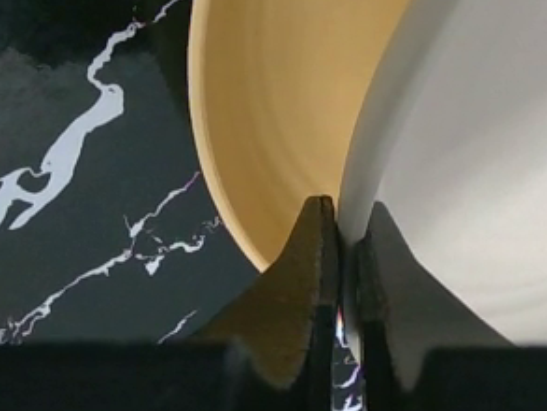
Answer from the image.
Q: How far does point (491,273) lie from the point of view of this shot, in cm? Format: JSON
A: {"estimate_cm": 18.3}
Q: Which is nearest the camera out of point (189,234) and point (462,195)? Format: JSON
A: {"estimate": "point (462,195)"}
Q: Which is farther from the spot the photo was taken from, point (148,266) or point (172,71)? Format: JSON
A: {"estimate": "point (148,266)"}
